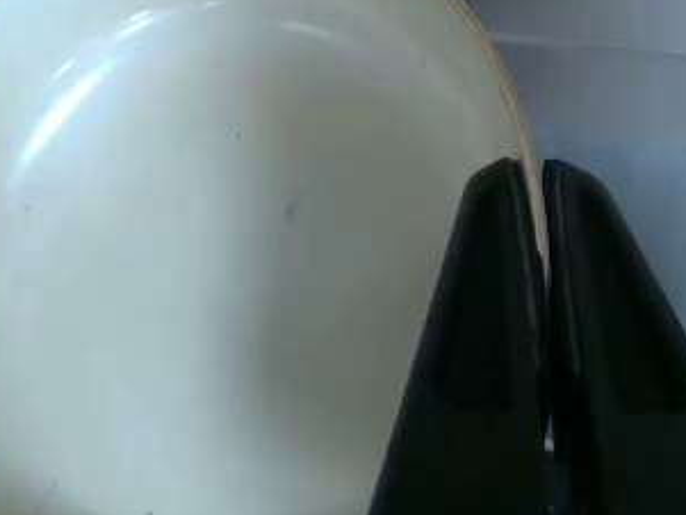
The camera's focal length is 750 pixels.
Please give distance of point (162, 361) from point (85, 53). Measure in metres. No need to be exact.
Point (85, 53) lies at a distance from point (162, 361) of about 0.07m.
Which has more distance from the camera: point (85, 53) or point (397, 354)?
Of point (397, 354) and point (85, 53), the one sitting further away is point (85, 53).
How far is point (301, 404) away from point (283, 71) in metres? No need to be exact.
Taking depth into account, point (301, 404) and point (283, 71) are 0.07m apart.
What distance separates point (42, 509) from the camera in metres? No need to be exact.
By my estimate, point (42, 509) is 0.17m from the camera.
